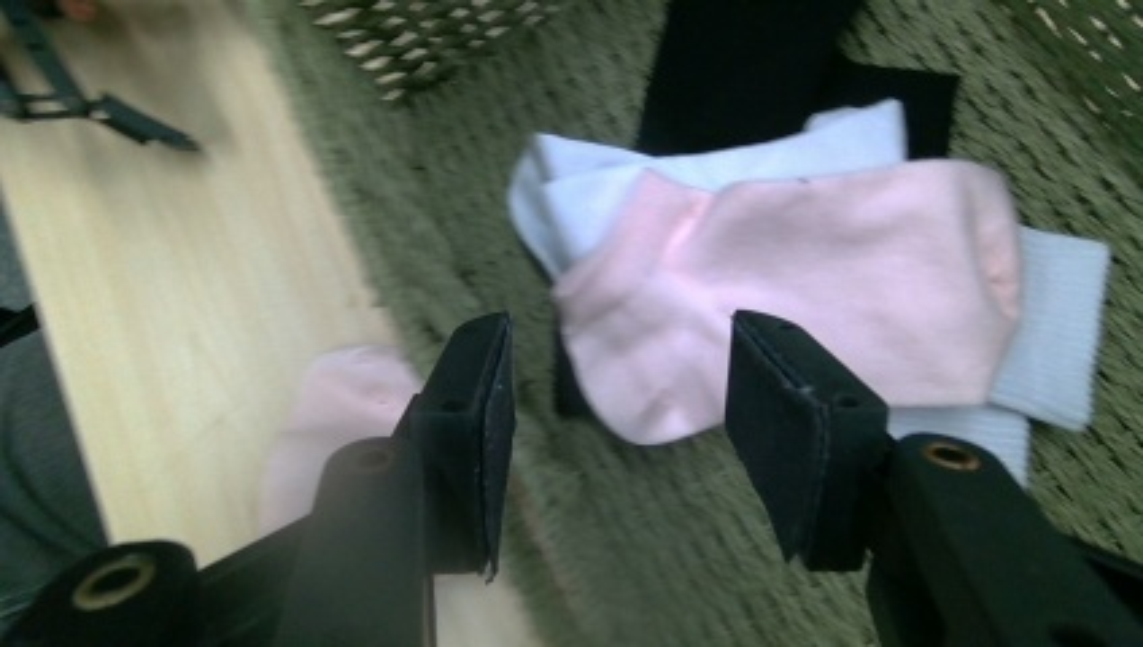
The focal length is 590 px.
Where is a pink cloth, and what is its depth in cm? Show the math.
Position in the image: (872, 254)
Opposite edges: (562, 319), (1017, 263)
Span in the image = sqrt((1017 - 562)^2 + (319 - 263)^2) = 458 px
Actual span ≈ 15.3 cm
Depth = focal length * actual span / span in the image = 590 * 15.3 / 458 = 19.7 cm
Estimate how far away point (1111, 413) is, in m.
0.21
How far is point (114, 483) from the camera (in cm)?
27.1
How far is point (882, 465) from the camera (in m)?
0.07
